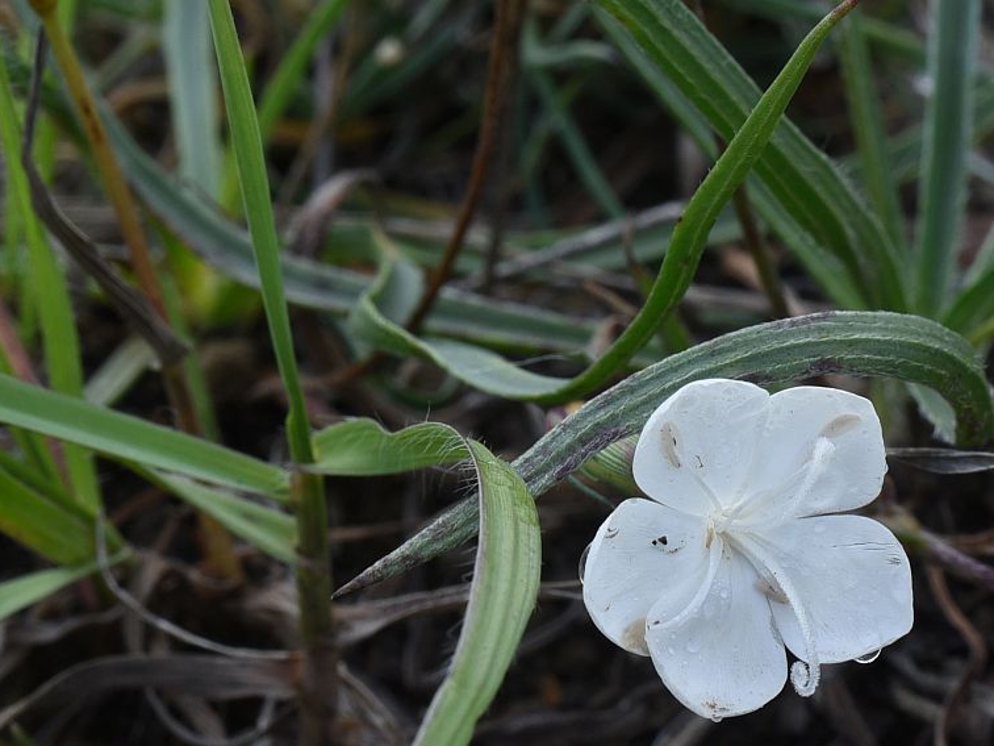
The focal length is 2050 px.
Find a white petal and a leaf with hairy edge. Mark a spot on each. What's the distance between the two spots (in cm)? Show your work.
White petal: pixel (719, 641), depth ≈ 18.6 cm
Leaf with hairy edge: pixel (750, 365), depth ≈ 19.2 cm
Gap in the image plane ≈ 2.6 cm
Depth gap = 19.2 − 18.6 = 0.6 cm
Total distance = √(gap in the image plane² + depth gap²) = √(2.6² + 0.6²) = 2.7 cm
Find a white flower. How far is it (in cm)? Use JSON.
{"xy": [750, 544], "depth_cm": 18.7}
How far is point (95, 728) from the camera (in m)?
0.26
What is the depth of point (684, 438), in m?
0.18
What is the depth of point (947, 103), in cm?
26.6
